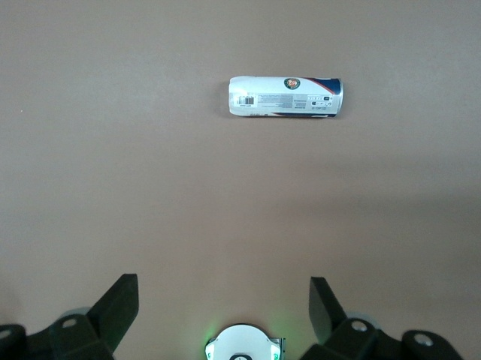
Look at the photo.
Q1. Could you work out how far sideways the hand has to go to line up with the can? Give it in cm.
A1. Right by 10.3 cm.

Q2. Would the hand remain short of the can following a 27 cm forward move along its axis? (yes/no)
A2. Yes.

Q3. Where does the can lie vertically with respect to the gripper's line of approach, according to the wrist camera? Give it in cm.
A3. Up by 18.8 cm.

